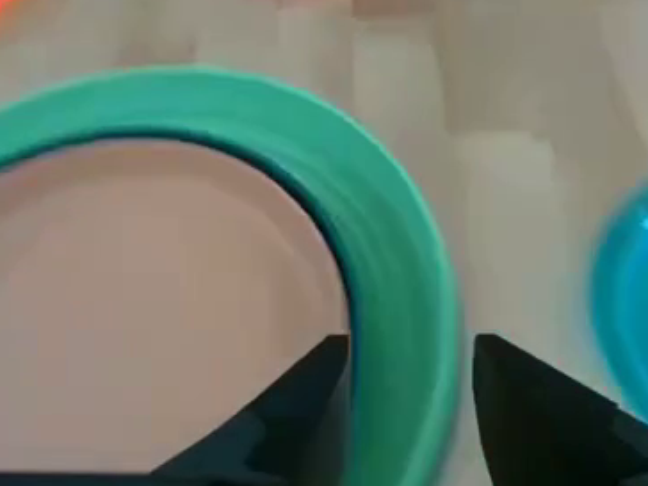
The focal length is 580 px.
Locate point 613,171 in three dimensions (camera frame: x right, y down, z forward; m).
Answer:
(0.136, -0.033, 0.263)

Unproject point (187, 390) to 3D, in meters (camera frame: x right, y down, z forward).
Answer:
(-0.051, 0.056, 0.219)

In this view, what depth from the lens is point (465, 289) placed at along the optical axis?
237 mm

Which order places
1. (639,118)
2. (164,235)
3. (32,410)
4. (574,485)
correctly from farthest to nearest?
(639,118) → (164,235) → (32,410) → (574,485)

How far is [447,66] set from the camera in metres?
0.31

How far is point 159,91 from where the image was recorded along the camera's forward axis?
27.0 centimetres

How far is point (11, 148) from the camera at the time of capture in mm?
258

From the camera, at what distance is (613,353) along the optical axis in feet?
0.70

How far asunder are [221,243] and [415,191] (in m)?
0.08

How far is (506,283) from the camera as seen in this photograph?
9.28 inches

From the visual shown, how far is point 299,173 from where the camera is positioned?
9.56 inches

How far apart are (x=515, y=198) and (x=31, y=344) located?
0.709 feet

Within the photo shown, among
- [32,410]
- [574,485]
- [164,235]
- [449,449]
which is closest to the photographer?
[574,485]

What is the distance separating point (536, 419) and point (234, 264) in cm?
17.9

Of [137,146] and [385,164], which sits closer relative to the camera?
[385,164]

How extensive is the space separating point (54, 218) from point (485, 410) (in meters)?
0.23

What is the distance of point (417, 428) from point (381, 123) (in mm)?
168

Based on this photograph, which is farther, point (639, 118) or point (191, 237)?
point (639, 118)

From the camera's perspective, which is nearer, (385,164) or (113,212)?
(385,164)

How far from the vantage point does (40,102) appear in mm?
269

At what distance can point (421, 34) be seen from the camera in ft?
1.09

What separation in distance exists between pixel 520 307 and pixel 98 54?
28.0 cm

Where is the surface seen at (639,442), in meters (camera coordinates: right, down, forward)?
(0.036, 0.023, 0.063)
